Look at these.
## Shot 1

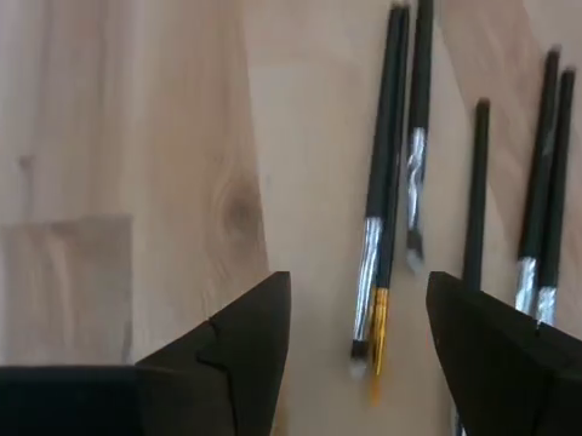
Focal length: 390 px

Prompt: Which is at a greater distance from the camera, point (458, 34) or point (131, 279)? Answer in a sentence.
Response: That would be point (458, 34).

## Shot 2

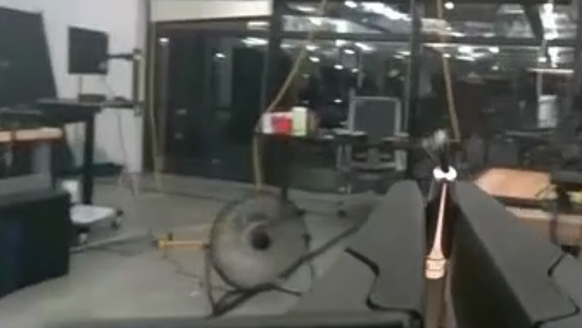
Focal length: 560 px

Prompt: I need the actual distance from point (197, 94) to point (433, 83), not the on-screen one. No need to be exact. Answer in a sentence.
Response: That's roughly 2204 millimeters.

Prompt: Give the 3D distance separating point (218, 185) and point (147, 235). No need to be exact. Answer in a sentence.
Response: It comes to 1156 millimeters.

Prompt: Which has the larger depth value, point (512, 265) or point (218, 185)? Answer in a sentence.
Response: Point (218, 185) is further.

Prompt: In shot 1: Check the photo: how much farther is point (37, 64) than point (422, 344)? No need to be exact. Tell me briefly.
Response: Roughly 35 millimeters farther from the camera.

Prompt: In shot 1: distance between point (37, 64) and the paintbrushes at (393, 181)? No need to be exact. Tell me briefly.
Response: Around 142 millimeters.

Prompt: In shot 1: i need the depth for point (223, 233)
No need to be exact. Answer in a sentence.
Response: I'd estimate 137 millimeters.

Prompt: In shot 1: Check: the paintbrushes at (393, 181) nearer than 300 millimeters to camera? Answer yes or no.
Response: Yes

